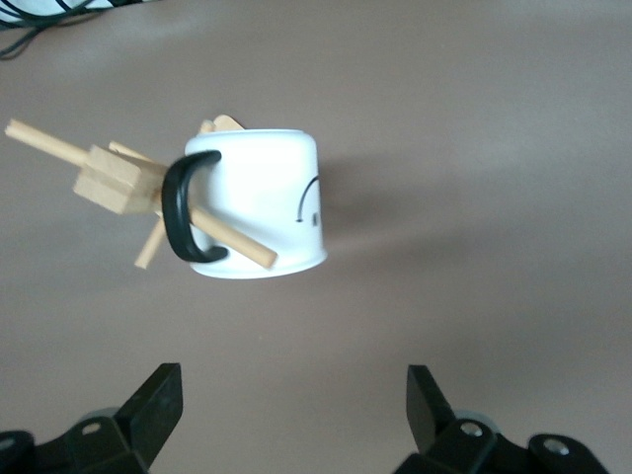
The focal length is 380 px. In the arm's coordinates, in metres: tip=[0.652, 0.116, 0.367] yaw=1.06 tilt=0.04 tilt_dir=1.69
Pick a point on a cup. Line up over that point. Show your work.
Cup: pixel (262, 188)
Going straight down, the gripper lands at: (303, 269)
Offset right in the picture ≈ -0.018 m
Offset up in the picture ≈ 0.090 m
Picture right, in the arm's axes = (cos(yaw), sin(yaw)) = (cos(1.06), sin(1.06)) = (0.489, 0.872)
Picture up, in the arm's axes = (-sin(yaw), cos(yaw)) = (-0.872, 0.489)
Move = offset right × picture right + offset up × picture up = -0.018 × (0.489, 0.872) + 0.090 × (-0.872, 0.489) = (-0.087, 0.028) m
Goal = tip + move = (0.652, 0.116) + (-0.087, 0.028) = (0.565, 0.144) m
Length of the move = √((-0.087)² + 0.028²) = 0.091 m
Lined up already (within 0.02 m)? 0.091 ≥ 0.02, so no
